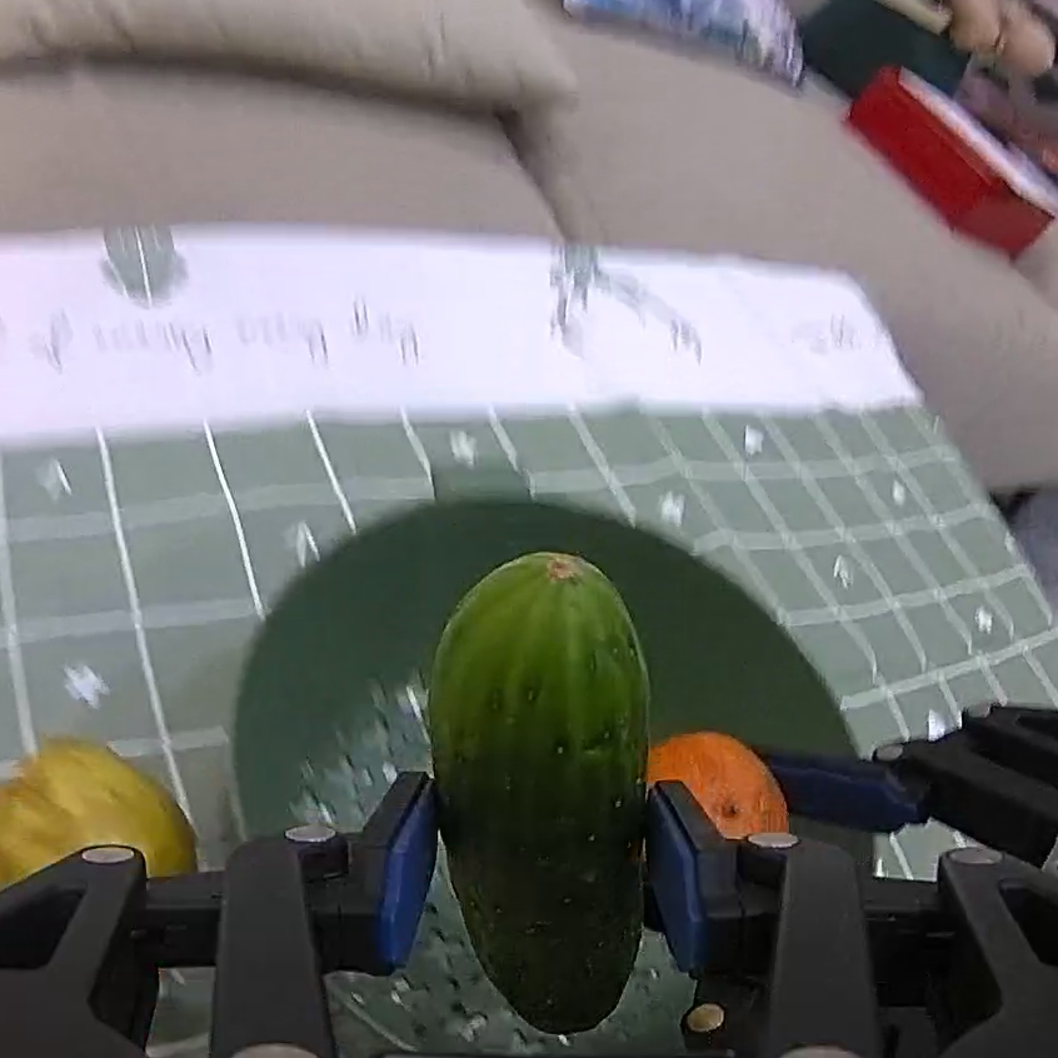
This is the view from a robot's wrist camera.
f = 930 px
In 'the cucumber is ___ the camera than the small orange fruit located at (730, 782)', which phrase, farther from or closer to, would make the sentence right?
Closer to
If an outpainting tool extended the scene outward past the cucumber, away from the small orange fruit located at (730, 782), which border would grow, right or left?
Left
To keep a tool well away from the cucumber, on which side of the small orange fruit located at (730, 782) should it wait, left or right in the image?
Right
